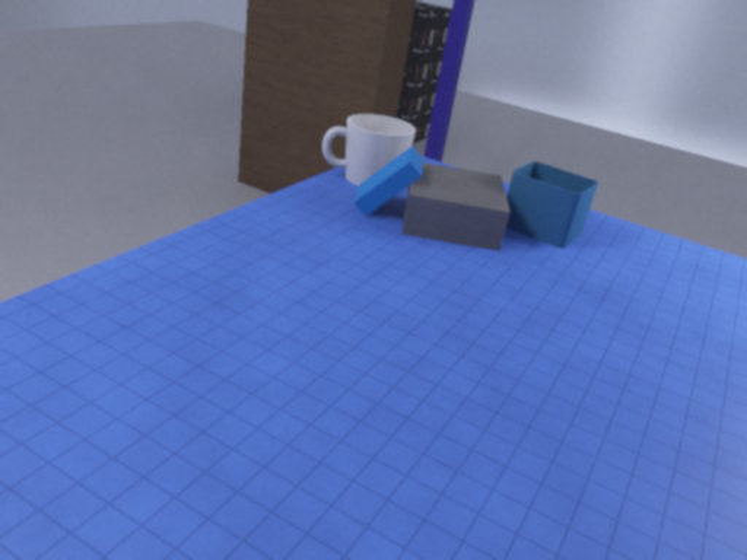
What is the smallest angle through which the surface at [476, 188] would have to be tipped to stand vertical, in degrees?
90°
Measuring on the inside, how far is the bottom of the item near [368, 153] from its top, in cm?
7 centimetres
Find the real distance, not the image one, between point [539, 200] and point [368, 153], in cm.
21 centimetres
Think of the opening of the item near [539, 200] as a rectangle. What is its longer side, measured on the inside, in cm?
8 centimetres
